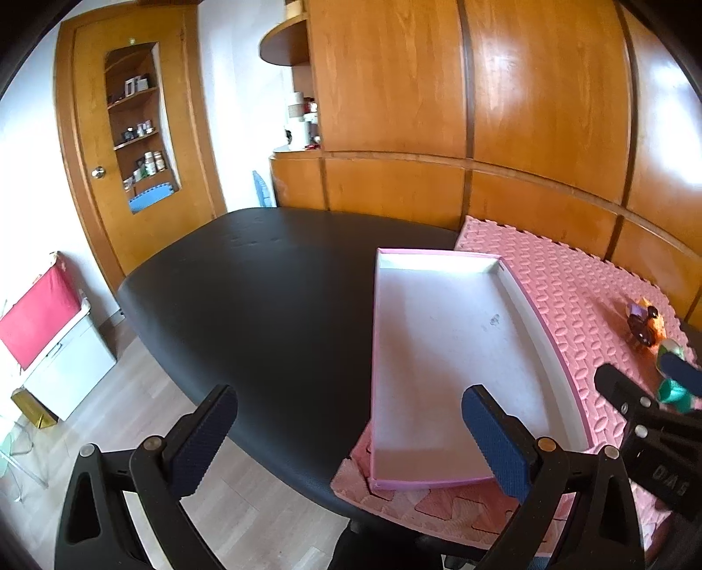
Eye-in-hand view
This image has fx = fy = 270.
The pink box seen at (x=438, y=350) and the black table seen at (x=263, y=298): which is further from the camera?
black table
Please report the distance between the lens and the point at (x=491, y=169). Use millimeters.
467
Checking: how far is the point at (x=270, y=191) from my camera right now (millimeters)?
893
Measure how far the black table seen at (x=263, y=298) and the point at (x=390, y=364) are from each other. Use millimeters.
250
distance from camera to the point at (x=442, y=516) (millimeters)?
141
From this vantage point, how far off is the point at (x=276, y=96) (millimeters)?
1041
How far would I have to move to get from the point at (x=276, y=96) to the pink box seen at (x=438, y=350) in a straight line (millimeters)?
1446
